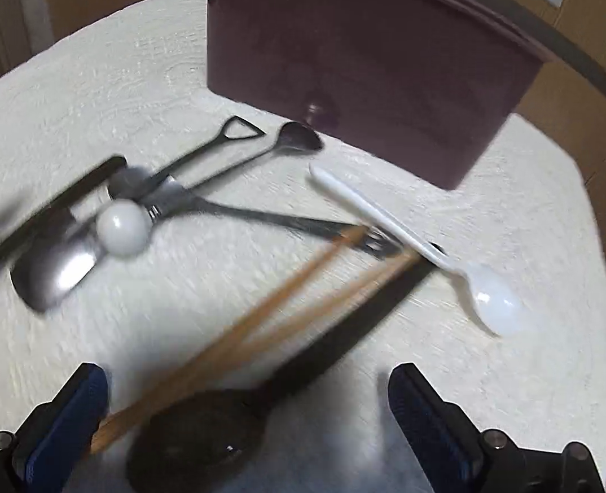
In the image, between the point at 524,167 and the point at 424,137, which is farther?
the point at 524,167

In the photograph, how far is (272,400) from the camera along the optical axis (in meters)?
0.107

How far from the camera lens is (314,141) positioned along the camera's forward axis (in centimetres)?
19.0

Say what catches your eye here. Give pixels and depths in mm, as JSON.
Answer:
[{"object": "white bench", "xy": [505, 419], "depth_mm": 121}, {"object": "white plastic spoon", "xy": [448, 261], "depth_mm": 162}, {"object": "maroon holder", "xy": [364, 52], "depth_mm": 157}, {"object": "dark wooden spoon", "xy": [194, 453], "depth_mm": 90}, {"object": "metal spoons", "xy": [65, 261], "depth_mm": 116}, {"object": "chopsticks", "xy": [251, 329], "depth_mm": 120}]

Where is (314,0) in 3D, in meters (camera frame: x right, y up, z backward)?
(0.011, 0.122, -0.142)

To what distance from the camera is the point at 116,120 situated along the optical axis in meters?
0.171

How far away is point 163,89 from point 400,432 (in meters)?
0.227

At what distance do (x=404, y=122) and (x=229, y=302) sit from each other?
0.135m

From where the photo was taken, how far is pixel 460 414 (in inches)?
3.16

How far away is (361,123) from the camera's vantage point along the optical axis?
19.0cm

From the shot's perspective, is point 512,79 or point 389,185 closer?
point 512,79

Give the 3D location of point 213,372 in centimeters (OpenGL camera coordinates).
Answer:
(-2.9, -4.2, -10.6)

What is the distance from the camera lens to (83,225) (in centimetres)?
12.7

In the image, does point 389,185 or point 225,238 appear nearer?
point 225,238

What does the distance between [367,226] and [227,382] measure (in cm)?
9.5

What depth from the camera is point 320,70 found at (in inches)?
6.84

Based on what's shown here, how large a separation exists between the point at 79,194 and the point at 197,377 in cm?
10.0

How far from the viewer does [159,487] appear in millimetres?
81
